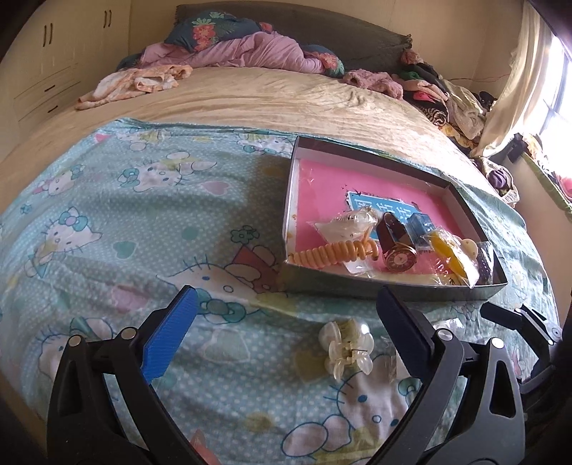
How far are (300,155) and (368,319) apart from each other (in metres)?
0.249

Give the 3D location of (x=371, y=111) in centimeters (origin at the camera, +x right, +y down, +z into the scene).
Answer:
(31.4, -42.9, 68.2)

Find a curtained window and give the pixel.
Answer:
(551, 82)

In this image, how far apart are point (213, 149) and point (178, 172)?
2.93 inches

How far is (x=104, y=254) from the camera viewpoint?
15.8 centimetres

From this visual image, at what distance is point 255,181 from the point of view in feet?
0.850

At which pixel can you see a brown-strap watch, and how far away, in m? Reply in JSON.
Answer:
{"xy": [399, 254], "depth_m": 0.191}

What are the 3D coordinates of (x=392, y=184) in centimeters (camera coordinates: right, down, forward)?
(17.5, -7.2, 32.6)

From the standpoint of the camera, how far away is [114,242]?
0.175 meters

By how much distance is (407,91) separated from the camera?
4.164 ft

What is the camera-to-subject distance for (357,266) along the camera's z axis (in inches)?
7.28

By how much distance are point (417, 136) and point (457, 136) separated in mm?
1121

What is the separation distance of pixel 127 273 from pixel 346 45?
2.058m

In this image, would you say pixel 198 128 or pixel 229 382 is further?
pixel 198 128

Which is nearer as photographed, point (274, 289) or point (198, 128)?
point (274, 289)

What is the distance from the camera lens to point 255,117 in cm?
42.5

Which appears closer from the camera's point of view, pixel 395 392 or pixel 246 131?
pixel 395 392

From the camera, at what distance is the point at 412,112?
94.0cm

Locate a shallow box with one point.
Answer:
(393, 286)

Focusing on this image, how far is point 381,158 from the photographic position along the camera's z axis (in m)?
0.317

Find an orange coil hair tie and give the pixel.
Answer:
(333, 252)
